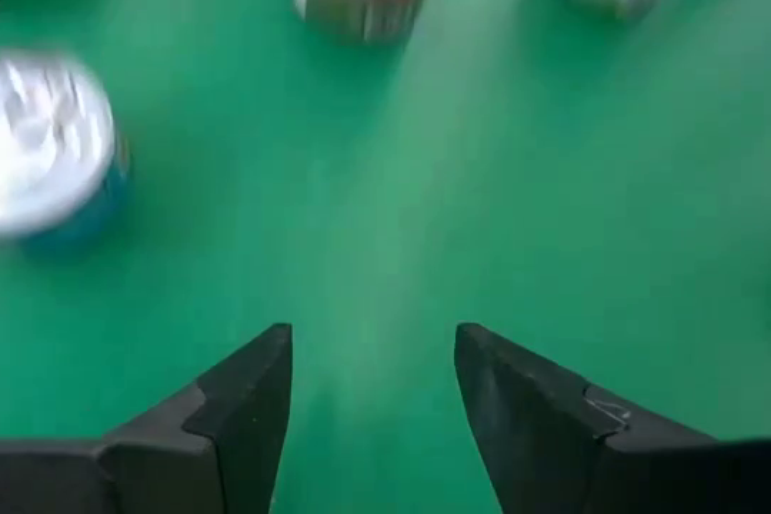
How far above or below the gripper's pointing line is the silver tin at [2, 143] in the wrist camera image?
=> 3.7 centimetres up.
Where is the silver tin at [2, 143] left-right relative to the gripper fingers, and how far?
=> 14.4 centimetres left.
Along the direction of approach, how far does the silver tin at [2, 143] lie ahead of the tips?
=> 9.2 centimetres.
